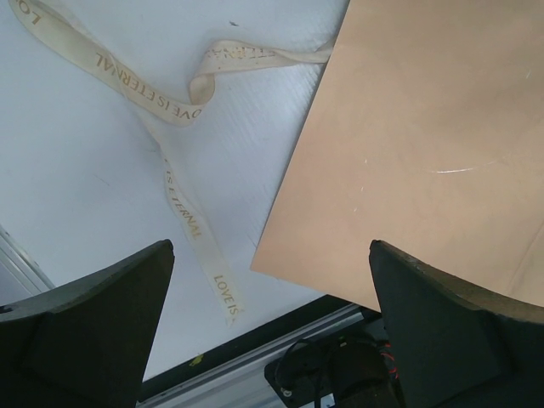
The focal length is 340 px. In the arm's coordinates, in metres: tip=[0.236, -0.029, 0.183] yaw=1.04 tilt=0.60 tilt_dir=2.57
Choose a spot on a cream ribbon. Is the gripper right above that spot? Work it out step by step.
Cream ribbon: pixel (46, 17)
Where the gripper would land: (268, 174)
Error right in the image ≈ -0.169 m
Error up in the image ≈ 0.127 m
Image right, in the arm's axes = (cos(yaw), sin(yaw)) = (cos(1.04), sin(1.04)) = (0.506, 0.862)
Image up, in the arm's axes = (-sin(yaw), cos(yaw)) = (-0.862, 0.506)
Move = error right × image right + error up × image up = -0.169 × (0.506, 0.862) + 0.127 × (-0.862, 0.506) = (-0.195, -0.081) m
New position = tip + move = (0.236, -0.029) + (-0.195, -0.081) = (0.041, -0.110) m
Length of the move = √((-0.195)² + (-0.081)²) = 0.211 m
Lined up (within 0.02 m)? 0.211 ≥ 0.02, so no
